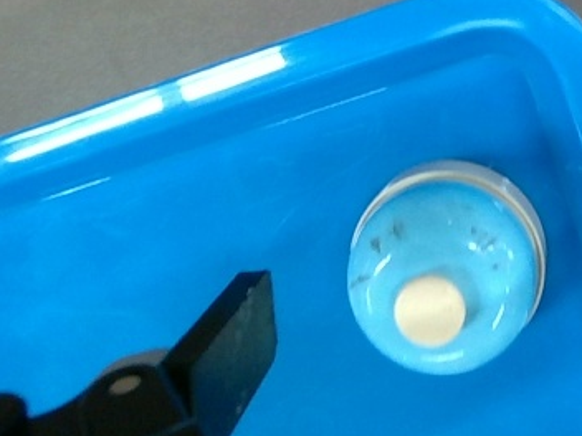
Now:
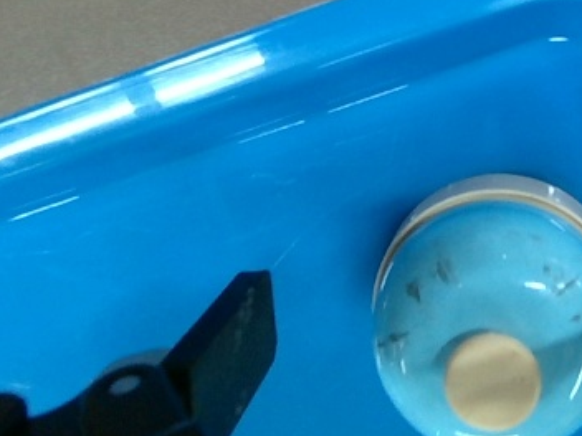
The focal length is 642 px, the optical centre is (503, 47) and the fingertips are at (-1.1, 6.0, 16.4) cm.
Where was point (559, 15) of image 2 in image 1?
[492, 41]
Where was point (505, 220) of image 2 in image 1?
[445, 194]
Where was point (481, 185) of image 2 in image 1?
[433, 168]
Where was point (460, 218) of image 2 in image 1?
[413, 193]
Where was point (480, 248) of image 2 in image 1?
[425, 215]
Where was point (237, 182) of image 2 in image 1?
[248, 164]
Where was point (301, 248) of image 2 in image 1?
[298, 215]
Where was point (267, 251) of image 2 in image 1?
[271, 218]
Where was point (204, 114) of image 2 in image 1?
[221, 112]
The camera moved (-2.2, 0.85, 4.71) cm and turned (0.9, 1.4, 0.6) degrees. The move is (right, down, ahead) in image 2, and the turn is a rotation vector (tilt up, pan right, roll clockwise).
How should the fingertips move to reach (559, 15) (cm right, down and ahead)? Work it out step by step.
Match in image 1: (492, 41)
Lens distortion: small
With the camera's turn undone = (492, 41) rotated by (-0.9, -1.4, -0.6) degrees = (476, 51)
Shift in x = 476 - 559 = -83 px
Pixels from centre = 476 - 503 = -27 px
Depth = (focal length * move right - pixels from centre * move ahead) / shift = (642 * (-2.2) - (-27) * 4.71) / (-83) = (-1412.4 - (-127.17)) / (-83) = -1285.23 / (-83) = 15.5 cm
Right of the camera = (x - centre x) * depth / focal length = (559 - 503) * 15.5 / 642 = 1.4 cm
Down from the camera = (y - centre y) * depth / focal length = (15 - 47) * 15.5 / 642 = -0.8 cm
Offset = (right, down, depth) - fingertips = (1.4, -0.8, 15.5) - (-1.1, 6.0, 16.4) = (2.5, -6.8, -0.9) cm
Would closing now pinch that exact spot? no
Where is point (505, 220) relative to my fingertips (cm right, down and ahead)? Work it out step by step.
Match in image 1: (445, 194)
Lens distortion: small
With the camera's turn undone = (445, 194) rotated by (-0.9, -1.4, -0.6) degrees = (431, 206)
Shift in x = 431 - 505 = -74 px
Pixels from centre = 431 - 503 = -72 px
Depth = (focal length * move right - pixels from centre * move ahead) / shift = (642 * (-2.2) - (-72) * 4.71) / (-74) = (-1412.4 - (-339.12)) / (-74) = -1073.28 / (-74) = 14.5 cm
Right of the camera = (x - centre x) * depth / focal length = (505 - 503) * 14.5 / 642 = 0.0 cm
Down from the camera = (y - centre y) * depth / focal length = (220 - 47) * 14.5 / 642 = 3.9 cm
Offset = (right, down, depth) - fingertips = (0.0, 3.9, 14.5) - (-1.1, 6.0, 16.4) = (1.1, -2.1, -1.9) cm
Would closing now pinch that exact spot? no
